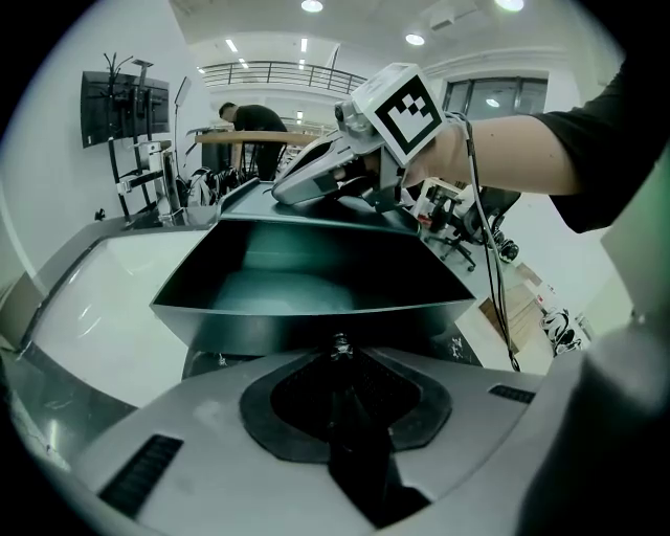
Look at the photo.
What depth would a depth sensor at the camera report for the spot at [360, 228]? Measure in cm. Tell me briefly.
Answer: I'd estimate 17.5 cm.
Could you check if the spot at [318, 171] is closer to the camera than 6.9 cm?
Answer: Nope.
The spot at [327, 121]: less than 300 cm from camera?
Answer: Nope.
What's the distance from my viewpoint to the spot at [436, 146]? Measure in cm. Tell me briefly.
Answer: 12.6 cm or so.
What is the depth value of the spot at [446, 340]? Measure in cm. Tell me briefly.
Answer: 14.9 cm.
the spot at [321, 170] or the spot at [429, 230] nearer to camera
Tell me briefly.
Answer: That's the spot at [321, 170].
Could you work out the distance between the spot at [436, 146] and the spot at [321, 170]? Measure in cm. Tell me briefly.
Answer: Around 12.4 cm.
